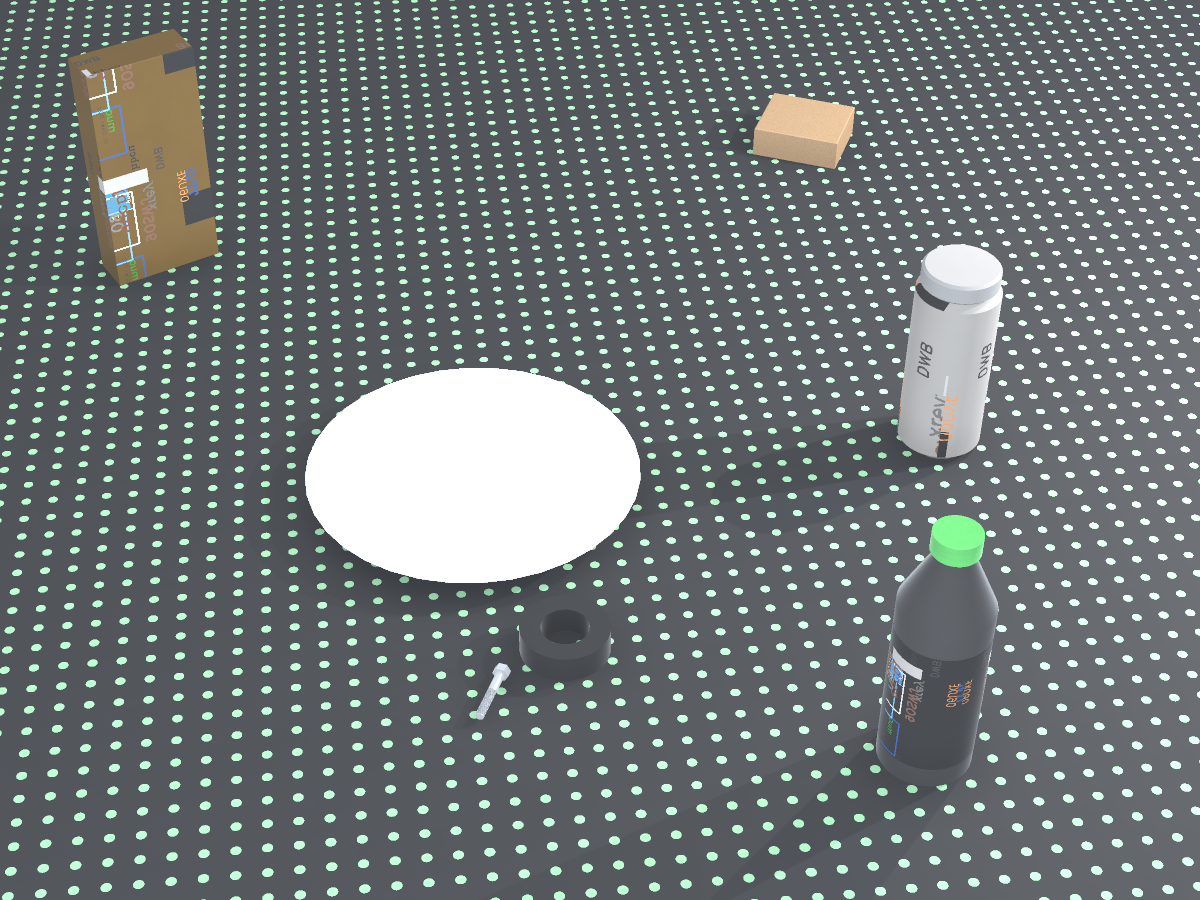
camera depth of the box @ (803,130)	1.82m
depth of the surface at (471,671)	1.35m
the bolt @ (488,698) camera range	1.32m
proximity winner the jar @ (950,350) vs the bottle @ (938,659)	the bottle
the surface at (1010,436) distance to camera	1.54m
